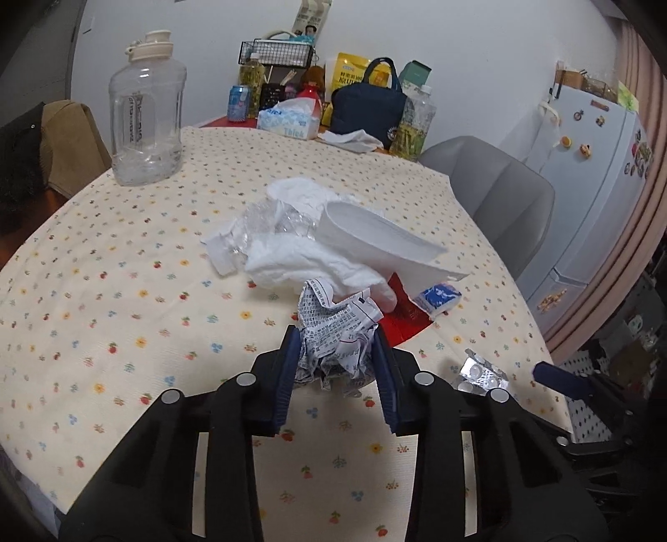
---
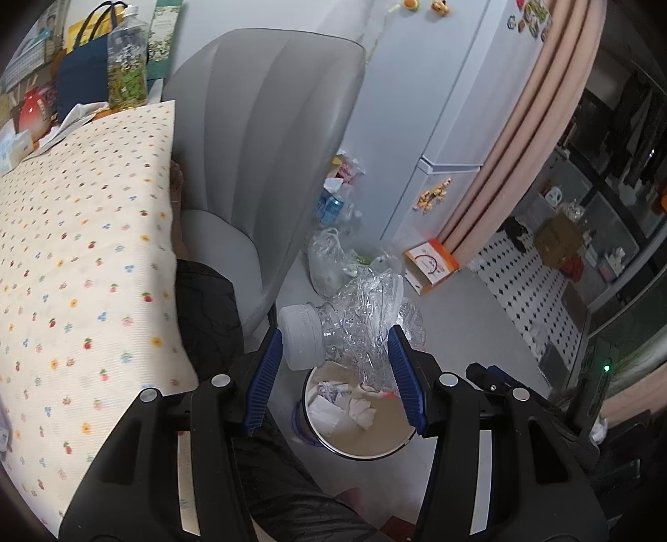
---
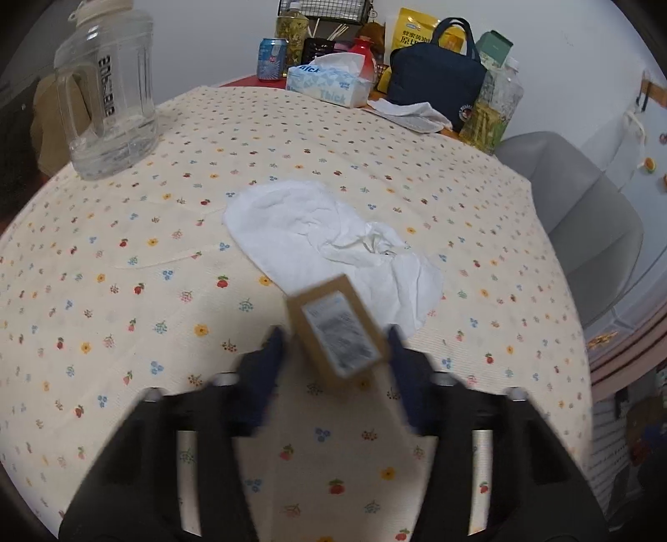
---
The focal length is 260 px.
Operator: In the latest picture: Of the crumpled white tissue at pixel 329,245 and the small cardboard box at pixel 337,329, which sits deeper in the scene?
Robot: That would be the crumpled white tissue.
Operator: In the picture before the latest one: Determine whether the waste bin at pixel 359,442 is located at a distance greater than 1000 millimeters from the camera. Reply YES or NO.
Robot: NO
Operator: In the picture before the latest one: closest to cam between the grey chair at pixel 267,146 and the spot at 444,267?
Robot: The grey chair at pixel 267,146 is the nearer one.
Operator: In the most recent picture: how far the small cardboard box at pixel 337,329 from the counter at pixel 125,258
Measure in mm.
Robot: The distance is about 149 millimeters.
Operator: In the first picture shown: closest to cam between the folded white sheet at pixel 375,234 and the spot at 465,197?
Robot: Going with the folded white sheet at pixel 375,234.
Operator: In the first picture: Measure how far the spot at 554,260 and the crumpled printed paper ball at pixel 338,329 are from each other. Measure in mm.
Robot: I'd say 1206 millimeters.
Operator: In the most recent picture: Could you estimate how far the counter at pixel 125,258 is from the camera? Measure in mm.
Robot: Estimated at 132 millimeters.
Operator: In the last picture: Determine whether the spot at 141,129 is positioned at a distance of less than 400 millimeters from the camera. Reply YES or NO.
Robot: YES
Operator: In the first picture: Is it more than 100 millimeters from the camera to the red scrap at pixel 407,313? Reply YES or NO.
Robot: YES
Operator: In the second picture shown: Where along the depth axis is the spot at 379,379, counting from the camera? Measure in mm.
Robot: Maybe 124 millimeters.
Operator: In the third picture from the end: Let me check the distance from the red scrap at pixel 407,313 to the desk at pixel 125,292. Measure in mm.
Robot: Estimated: 216 millimeters.
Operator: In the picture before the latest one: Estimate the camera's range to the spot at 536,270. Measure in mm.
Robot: Somewhere near 1681 millimeters.
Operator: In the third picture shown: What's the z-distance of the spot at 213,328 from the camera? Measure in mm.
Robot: Roughly 122 millimeters from the viewpoint.
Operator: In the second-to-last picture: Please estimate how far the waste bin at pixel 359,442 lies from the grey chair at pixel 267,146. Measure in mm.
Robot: Around 705 millimeters.
